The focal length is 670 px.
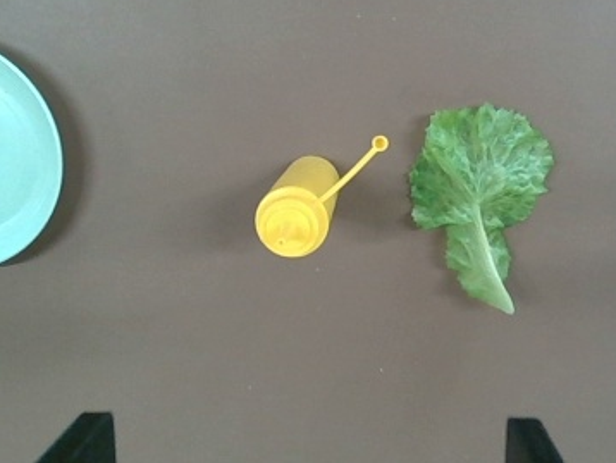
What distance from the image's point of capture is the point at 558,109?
0.53 metres

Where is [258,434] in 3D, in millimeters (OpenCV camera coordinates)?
(-44, 188, 635)

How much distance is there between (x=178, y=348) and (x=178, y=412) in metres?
0.06

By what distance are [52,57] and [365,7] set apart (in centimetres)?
26.3

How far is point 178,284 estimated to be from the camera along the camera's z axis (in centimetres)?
60.4

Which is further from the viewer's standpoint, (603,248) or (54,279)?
(54,279)

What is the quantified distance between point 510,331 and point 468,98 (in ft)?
0.69

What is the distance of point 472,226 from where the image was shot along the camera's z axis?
1.772 feet

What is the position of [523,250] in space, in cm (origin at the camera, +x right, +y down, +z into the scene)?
(18.8, 1.6, 56.6)

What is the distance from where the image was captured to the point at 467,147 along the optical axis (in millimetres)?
534

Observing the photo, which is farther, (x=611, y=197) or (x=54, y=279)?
(x=54, y=279)

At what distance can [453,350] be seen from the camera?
59.6 centimetres

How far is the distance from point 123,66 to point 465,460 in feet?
1.53

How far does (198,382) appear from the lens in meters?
0.63

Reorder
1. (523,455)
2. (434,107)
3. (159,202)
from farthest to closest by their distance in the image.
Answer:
(159,202) > (434,107) > (523,455)

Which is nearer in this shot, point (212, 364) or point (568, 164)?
point (568, 164)

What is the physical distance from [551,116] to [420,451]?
0.33 m

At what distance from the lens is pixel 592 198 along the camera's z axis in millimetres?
549

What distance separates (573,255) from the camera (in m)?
0.56

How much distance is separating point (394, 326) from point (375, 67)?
8.92 inches

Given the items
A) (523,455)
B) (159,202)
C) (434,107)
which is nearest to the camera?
(523,455)

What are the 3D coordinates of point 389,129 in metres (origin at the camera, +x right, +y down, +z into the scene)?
(0.069, -0.085, 0.550)

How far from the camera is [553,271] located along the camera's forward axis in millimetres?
569
